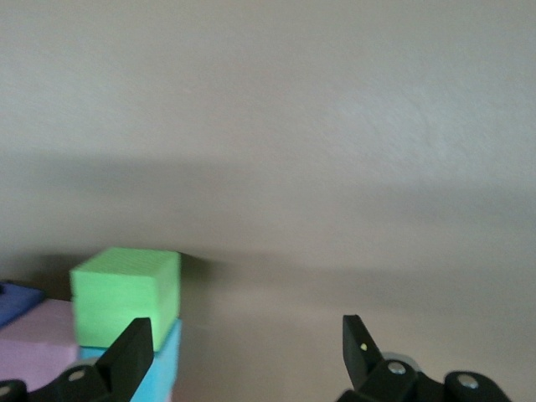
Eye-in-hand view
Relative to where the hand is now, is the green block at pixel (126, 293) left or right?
left
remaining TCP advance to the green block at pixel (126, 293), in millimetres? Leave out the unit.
63
